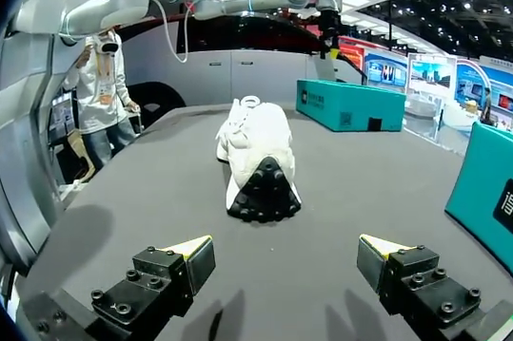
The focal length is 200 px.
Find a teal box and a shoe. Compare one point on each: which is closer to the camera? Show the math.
Teal box: pixel (345, 107), depth: about 55.4 cm
Shoe: pixel (255, 136), depth: about 20.0 cm
Depths: 20.0 < 55.4
Closer to the camera: shoe
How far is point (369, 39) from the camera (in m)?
5.20
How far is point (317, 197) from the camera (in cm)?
27.8
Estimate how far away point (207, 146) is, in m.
0.44
